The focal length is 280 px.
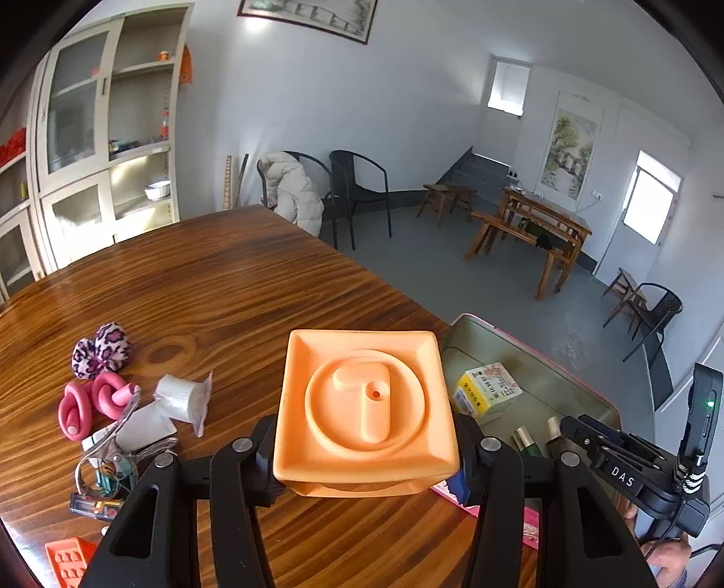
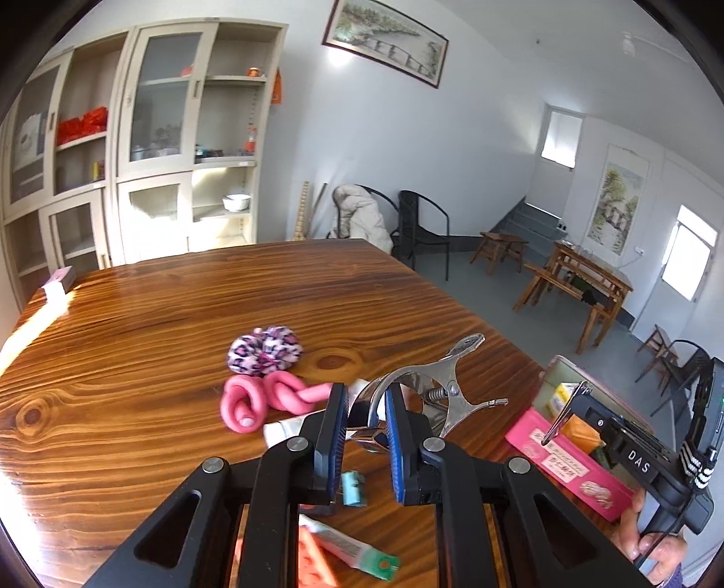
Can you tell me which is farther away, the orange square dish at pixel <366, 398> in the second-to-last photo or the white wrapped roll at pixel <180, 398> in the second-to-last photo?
white wrapped roll
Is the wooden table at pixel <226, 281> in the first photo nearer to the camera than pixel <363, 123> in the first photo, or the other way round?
wooden table at pixel <226, 281> in the first photo
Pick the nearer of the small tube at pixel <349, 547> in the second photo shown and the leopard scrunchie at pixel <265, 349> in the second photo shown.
small tube
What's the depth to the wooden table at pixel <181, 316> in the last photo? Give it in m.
0.37
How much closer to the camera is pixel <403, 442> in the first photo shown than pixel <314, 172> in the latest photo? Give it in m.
1.75
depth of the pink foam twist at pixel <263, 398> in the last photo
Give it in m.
0.26
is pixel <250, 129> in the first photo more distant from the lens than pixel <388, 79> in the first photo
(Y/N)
N
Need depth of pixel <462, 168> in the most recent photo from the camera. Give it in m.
2.65
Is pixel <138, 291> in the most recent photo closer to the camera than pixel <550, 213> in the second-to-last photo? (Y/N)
Y
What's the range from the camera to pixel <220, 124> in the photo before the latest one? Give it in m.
1.31
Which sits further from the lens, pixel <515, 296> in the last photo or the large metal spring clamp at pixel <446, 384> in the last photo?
pixel <515, 296> in the last photo
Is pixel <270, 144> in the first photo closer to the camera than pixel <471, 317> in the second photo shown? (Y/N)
N
